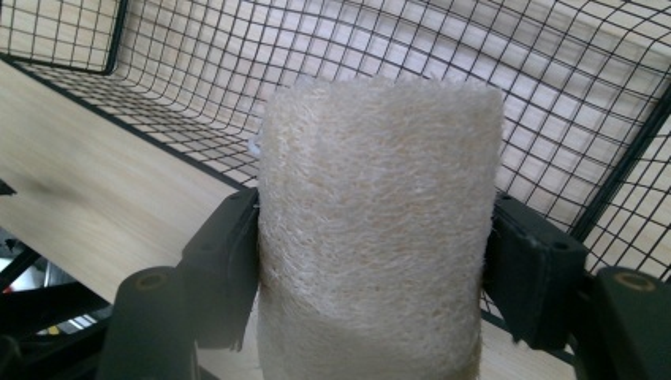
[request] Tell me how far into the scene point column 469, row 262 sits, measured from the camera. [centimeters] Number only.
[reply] 7
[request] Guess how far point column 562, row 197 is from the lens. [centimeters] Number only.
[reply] 20
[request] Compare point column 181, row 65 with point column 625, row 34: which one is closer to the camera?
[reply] point column 625, row 34
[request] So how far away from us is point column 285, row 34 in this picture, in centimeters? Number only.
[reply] 24
